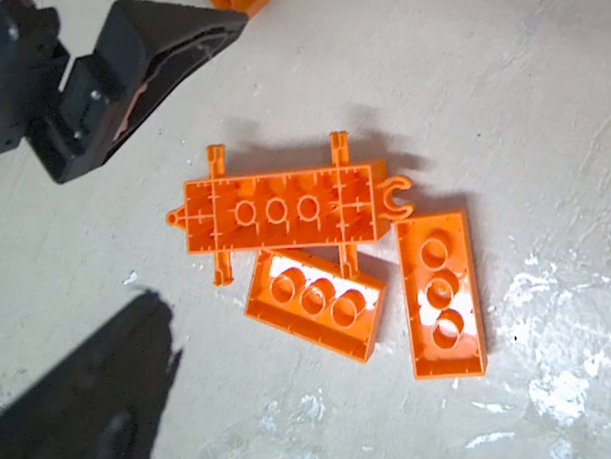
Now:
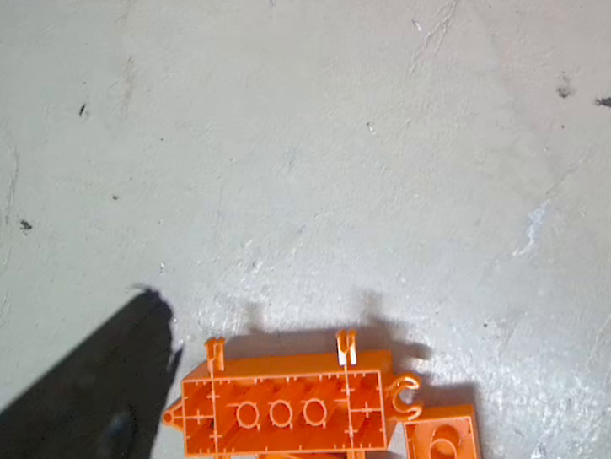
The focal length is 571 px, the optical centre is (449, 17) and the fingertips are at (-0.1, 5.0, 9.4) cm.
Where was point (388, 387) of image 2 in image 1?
[378, 185]
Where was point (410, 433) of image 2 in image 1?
[402, 233]
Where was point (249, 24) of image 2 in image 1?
out of view
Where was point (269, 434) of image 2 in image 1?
[265, 231]
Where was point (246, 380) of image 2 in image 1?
[244, 181]
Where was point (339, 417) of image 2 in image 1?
[331, 214]
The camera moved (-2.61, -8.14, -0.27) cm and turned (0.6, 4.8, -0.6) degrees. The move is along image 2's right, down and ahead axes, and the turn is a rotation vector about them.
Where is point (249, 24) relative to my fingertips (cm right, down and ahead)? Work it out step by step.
Match in image 1: out of view, so can't triangulate
Depth ≈ 29.8 cm
Right of the camera = (x - centre x) * depth / focal length = (249 - 449) * 29.8 / 571 = -10.4 cm
Down from the camera = (y - centre y) * depth / focal length = (24 - 17) * 29.8 / 571 = 0.4 cm
Offset = (right, down, depth) - fingertips = (-10.4, 0.4, 29.8) - (-0.1, 5.0, 9.4) = (-10.3, -4.6, 20.4) cm
Would closing now pinch that exact spot? no
